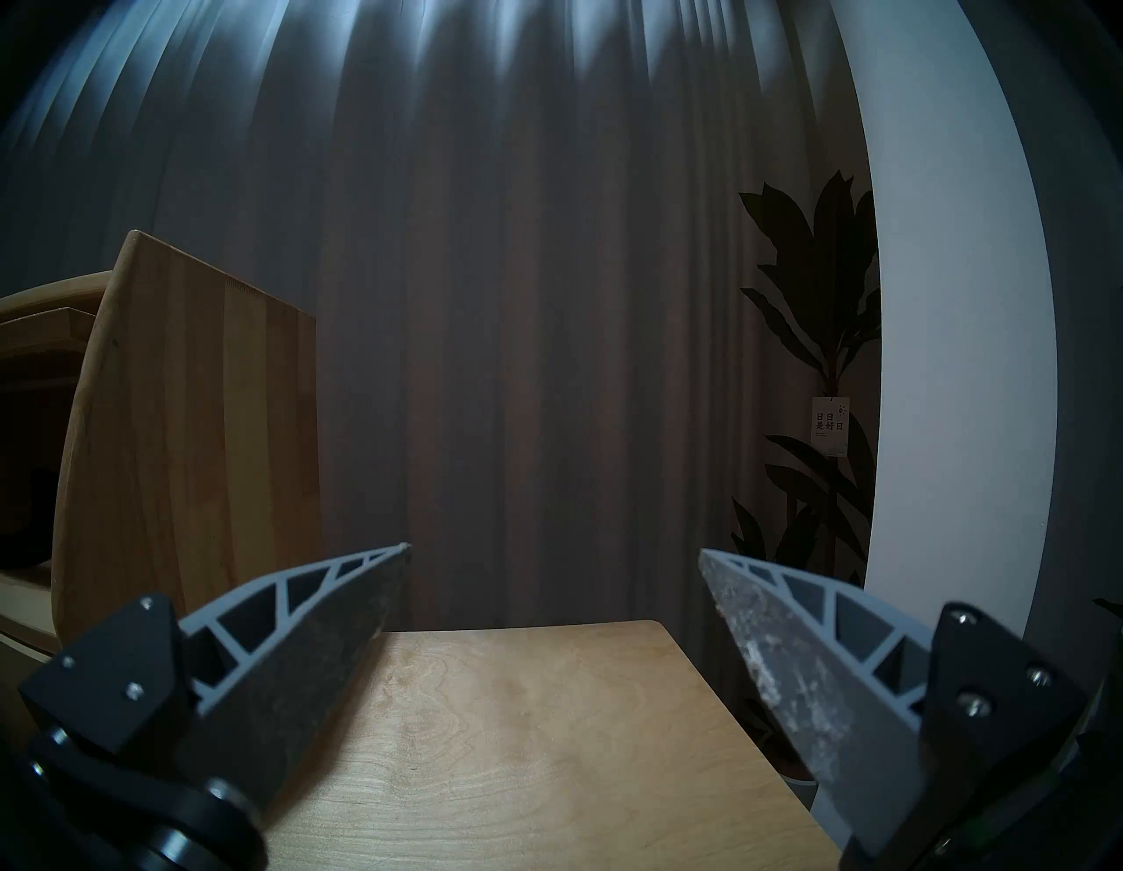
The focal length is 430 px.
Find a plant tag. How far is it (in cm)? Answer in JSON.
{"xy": [828, 409], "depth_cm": 85.2}
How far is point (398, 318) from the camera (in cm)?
100.7
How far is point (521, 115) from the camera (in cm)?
100.8
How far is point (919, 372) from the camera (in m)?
0.40
